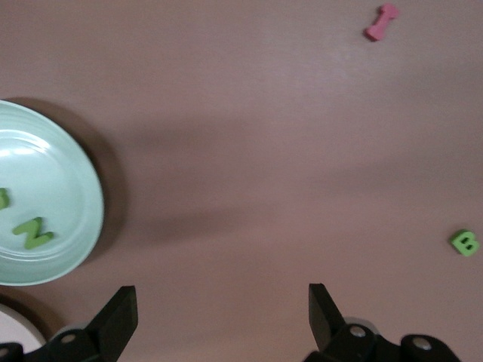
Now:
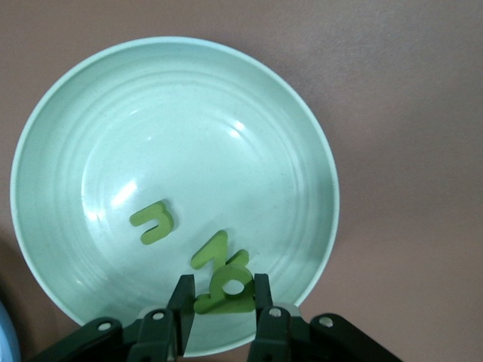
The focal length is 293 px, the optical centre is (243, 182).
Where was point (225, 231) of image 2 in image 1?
[41, 218]
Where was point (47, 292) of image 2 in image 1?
out of view
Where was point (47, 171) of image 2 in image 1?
out of view
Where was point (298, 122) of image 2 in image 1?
[91, 175]
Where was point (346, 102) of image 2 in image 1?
[136, 170]
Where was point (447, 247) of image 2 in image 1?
[177, 270]
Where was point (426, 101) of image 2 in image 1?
[184, 186]
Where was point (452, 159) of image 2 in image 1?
[192, 223]
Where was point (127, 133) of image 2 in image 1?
out of view
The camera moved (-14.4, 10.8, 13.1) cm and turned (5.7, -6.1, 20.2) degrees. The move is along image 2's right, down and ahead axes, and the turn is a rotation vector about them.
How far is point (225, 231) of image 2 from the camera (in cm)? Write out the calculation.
Same point in image 1: (41, 218)
Lens distortion: small
Without the rotation = (41, 218) rotated by (-5.7, 6.1, -20.2) degrees = (107, 305)
Disparity in x = 107 - 225 = -118 px
Pixels from centre = 107 - 243 = -136 px
Depth = (focal length * move right - pixels from centre * move ahead) / disparity = (293 * (-14.4) - (-136) * 13.1) / (-118) = (-4219.2 - (-1781.6)) / (-118) = -2437.6 / (-118) = 20.7 cm
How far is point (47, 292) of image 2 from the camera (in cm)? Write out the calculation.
Same point in image 1: out of view, so can't triangulate
Estimated depth: about 18.2 cm
